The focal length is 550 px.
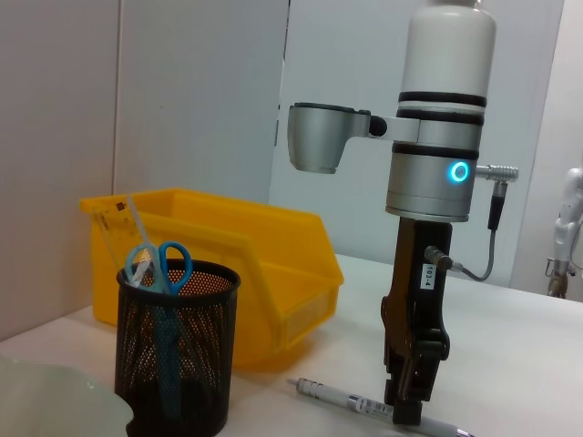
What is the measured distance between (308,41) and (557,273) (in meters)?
1.819

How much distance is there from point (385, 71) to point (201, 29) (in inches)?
11.97

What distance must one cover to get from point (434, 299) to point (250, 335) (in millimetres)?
164

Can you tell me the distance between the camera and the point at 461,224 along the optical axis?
0.838 meters

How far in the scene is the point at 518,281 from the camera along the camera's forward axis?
2.334 metres

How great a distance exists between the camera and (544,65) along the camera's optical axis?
30.24 inches

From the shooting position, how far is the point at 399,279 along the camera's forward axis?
1.222 feet

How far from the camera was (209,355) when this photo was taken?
1.195 ft

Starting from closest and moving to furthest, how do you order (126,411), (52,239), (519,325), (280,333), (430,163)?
1. (126,411)
2. (430,163)
3. (280,333)
4. (52,239)
5. (519,325)

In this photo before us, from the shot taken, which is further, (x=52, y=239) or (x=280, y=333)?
(x=52, y=239)

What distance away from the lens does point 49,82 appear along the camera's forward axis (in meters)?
0.488

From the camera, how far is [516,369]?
540 millimetres

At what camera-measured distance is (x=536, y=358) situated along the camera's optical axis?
0.570 metres

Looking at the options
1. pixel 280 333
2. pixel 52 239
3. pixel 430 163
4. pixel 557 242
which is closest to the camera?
pixel 430 163

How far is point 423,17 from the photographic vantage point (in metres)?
0.337

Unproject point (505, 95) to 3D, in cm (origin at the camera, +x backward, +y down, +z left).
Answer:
(-79.1, -17.7, -31.1)

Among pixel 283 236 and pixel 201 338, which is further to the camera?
pixel 283 236

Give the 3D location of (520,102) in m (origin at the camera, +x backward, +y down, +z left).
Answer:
(-0.785, -0.166, -0.330)

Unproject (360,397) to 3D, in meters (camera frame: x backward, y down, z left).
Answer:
(-0.426, 0.136, -0.057)

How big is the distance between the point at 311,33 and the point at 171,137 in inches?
13.66

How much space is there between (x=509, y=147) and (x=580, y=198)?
1636mm

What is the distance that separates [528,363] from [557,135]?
190.3 centimetres

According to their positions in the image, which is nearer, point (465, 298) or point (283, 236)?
point (283, 236)
